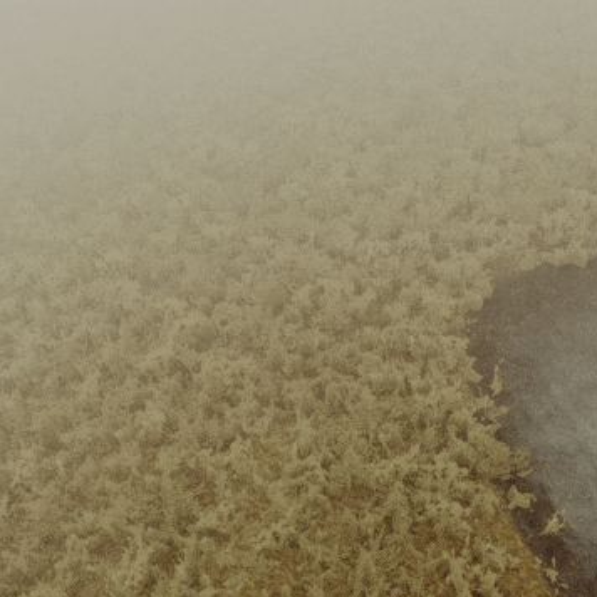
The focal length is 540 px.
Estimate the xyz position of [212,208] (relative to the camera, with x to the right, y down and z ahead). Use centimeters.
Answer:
(-181, -188, 1102)

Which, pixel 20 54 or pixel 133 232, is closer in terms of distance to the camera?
pixel 133 232

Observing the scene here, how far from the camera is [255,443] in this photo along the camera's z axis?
7251mm

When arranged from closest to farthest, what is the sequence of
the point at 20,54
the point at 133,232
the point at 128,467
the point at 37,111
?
1. the point at 128,467
2. the point at 133,232
3. the point at 37,111
4. the point at 20,54

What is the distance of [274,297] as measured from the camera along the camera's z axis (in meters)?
8.88

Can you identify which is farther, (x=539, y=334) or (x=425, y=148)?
(x=425, y=148)

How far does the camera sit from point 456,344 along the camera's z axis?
7803 millimetres

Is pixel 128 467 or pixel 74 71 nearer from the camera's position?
pixel 128 467

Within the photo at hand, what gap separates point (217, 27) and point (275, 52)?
383 cm

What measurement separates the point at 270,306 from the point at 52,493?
3.90 meters

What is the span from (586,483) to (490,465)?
1.22m

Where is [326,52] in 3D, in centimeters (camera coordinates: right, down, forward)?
(89, -811, 1744)

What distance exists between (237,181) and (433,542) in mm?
8384

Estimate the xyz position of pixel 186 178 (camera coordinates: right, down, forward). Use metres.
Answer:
(-2.52, -2.71, 11.90)

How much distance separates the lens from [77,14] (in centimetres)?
2448

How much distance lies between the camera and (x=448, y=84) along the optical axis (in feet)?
49.8

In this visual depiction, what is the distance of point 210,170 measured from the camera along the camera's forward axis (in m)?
12.3

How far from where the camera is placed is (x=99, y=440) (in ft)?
24.4

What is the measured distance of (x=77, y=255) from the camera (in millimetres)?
9903

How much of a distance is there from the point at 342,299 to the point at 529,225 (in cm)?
375

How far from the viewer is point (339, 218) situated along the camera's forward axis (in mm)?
10922

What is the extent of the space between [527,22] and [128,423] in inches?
688

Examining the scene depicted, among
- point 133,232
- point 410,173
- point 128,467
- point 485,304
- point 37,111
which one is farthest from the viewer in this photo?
point 37,111
